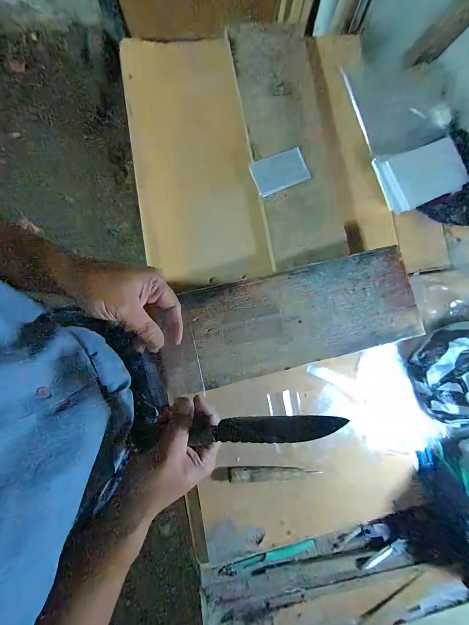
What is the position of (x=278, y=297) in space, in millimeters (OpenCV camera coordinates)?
(80, -27, 491)

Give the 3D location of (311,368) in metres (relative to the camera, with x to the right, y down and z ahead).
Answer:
(0.155, 0.112, 0.538)

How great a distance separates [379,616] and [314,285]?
605 millimetres

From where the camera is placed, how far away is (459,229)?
617 mm

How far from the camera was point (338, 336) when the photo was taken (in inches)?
19.63

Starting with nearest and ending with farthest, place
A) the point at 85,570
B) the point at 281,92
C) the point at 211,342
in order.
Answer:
the point at 85,570
the point at 211,342
the point at 281,92

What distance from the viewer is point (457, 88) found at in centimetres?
66.7

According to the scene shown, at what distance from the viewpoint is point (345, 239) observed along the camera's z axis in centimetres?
54.9

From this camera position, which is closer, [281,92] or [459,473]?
[459,473]

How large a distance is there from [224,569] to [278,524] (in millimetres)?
134

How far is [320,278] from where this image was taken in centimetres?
50.2

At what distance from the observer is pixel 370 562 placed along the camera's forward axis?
508mm

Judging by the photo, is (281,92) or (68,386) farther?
(281,92)

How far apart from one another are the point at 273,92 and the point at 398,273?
433 millimetres

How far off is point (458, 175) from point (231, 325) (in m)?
0.600

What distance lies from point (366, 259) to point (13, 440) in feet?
1.829

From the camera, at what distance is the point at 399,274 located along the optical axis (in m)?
0.511

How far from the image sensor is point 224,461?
48.7 centimetres

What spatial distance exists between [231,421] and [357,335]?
322mm

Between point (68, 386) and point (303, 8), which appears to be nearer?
point (68, 386)

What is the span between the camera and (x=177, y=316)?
1.021ft

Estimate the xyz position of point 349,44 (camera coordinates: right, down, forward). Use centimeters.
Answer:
(26.5, -61.6, 63.7)

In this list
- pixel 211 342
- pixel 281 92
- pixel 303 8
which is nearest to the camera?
pixel 211 342
